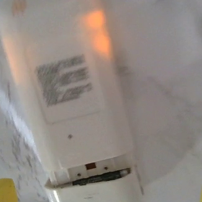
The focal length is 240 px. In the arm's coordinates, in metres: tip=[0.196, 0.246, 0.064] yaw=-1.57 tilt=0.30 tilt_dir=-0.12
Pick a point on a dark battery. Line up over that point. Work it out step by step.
Dark battery: pixel (95, 178)
Where the gripper would land: (106, 155)
Error right in the image ≈ -0.006 m
Error up in the image ≈ -0.014 m
Image right, in the arm's axes = (cos(yaw), sin(yaw)) = (cos(-1.57), sin(-1.57)) = (0.001, -1.000)
Image up, in the arm's axes = (-sin(yaw), cos(yaw)) = (1.000, 0.001)
Move = error right · image right + error up · image up = -0.006 · (0.001, -1.000) + (-0.014) · (1.000, 0.001) = (-0.014, 0.006) m
Target = tip + move = (0.196, 0.246) + (-0.014, 0.006) = (0.182, 0.252) m
Distance to move = √((-0.014)² + 0.006²) = 0.015 m
Lined up to begin with (within 0.02 m)? 0.015 < 0.02, so yes
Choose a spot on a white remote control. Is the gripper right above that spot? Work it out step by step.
White remote control: pixel (67, 96)
Where the gripper would land: (106, 155)
Error right in the image ≈ -0.020 m
Error up in the image ≈ 0.032 m
Image right, in the arm's axes = (cos(yaw), sin(yaw)) = (cos(-1.57), sin(-1.57)) = (0.001, -1.000)
Image up, in the arm's axes = (-sin(yaw), cos(yaw)) = (1.000, 0.001)
Move = error right · image right + error up · image up = -0.020 · (0.001, -1.000) + 0.032 · (1.000, 0.001) = (0.032, 0.020) m
Target = tip + move = (0.196, 0.246) + (0.032, 0.020) = (0.228, 0.266) m
Distance to move = √(0.032² + 0.020²) = 0.038 m
Lined up (within 0.02 m)? 0.038 ≥ 0.02, so no
